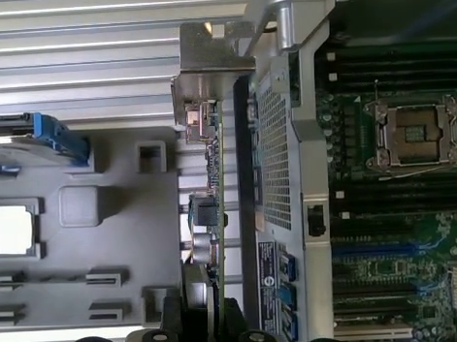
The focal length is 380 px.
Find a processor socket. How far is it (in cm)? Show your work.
Pixel: (417, 135)
Endpoints: (413, 101), (416, 171)
Size in pixels = √((416 - 413)² + (171 - 101)²) = 70 px
Physical size ≈ 7.0 cm
Depth = focal length · physical size / size in pixels = 380 · 7.0 / 70 = 38.0 cm
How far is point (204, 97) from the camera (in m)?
0.162
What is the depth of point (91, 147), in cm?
36.6
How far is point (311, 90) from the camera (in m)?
0.252
